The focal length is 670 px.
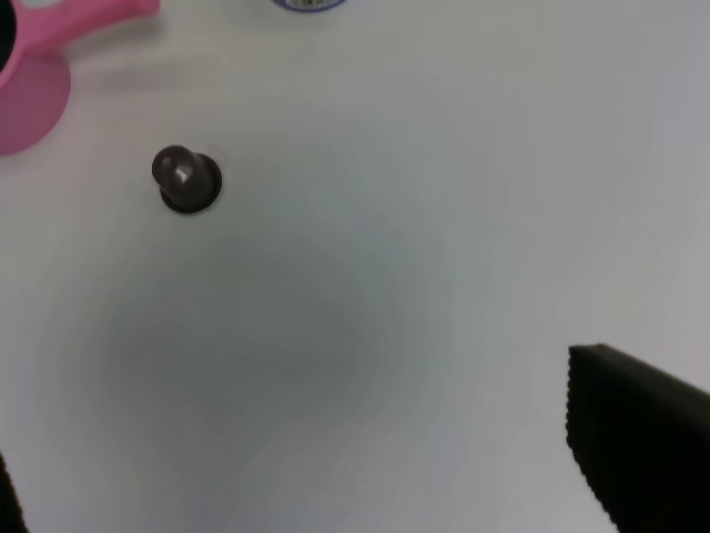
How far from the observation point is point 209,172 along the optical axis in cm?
38.1

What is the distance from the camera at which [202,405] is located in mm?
353

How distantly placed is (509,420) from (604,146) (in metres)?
0.15

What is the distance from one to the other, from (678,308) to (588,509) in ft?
0.35

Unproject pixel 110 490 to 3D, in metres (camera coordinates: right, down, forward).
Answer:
(-0.125, 0.113, 0.346)

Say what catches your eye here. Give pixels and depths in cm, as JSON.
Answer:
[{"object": "dark coffee capsule", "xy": [186, 179], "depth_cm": 36.6}]

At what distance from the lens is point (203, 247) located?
37.9cm

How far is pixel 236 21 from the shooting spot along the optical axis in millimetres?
420

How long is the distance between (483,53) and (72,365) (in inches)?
11.33

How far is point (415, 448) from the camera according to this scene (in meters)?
0.33

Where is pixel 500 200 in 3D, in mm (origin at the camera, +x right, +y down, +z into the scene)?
(77, -36, 364)

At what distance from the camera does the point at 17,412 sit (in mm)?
365

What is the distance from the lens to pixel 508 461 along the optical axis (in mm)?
325

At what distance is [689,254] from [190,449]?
27.1 cm

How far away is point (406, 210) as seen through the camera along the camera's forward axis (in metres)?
0.37
